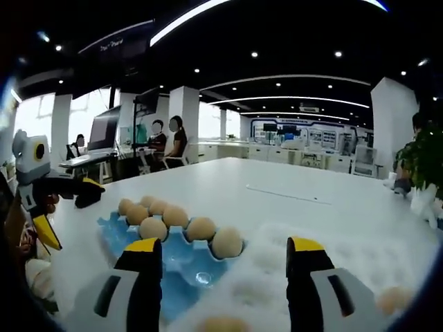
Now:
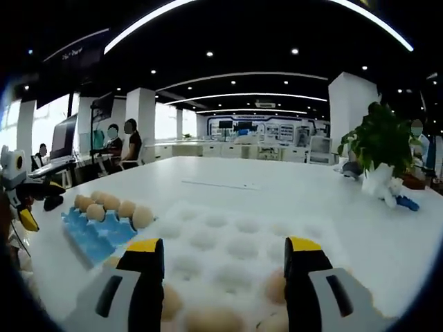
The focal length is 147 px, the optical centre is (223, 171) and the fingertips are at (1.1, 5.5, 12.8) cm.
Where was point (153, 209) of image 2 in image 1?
[213, 219]
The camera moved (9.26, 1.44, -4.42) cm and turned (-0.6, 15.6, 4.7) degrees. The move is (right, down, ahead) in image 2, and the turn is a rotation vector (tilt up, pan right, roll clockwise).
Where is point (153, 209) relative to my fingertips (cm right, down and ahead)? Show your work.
Same point in image 1: (213, 219)
Lens distortion: too large to triangulate
Depth by eye ~ 32.0 cm
Right of the camera ~ -17.3 cm
Down from the camera ~ 9.2 cm
Offset = (right, down, depth) - fingertips = (-17.3, 9.2, 32.0) - (1.1, 5.5, 12.8) = (-18.4, 3.7, 19.2) cm
Between the fingers? no
